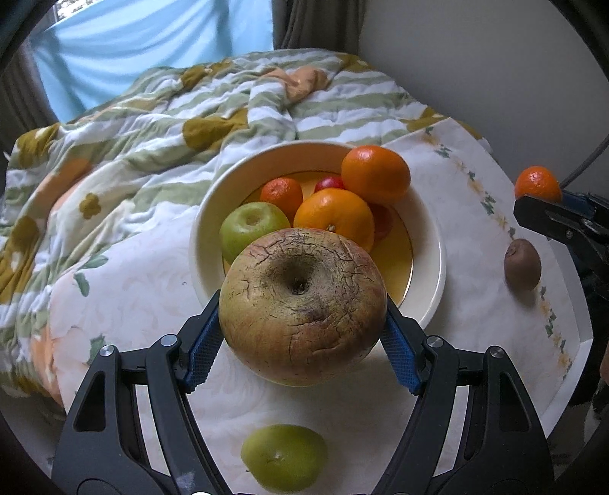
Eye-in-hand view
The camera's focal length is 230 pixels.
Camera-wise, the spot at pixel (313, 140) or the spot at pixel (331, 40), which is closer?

The spot at pixel (313, 140).

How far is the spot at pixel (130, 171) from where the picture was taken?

43.9 cm.

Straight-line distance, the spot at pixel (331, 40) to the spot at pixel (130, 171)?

120.2 cm.

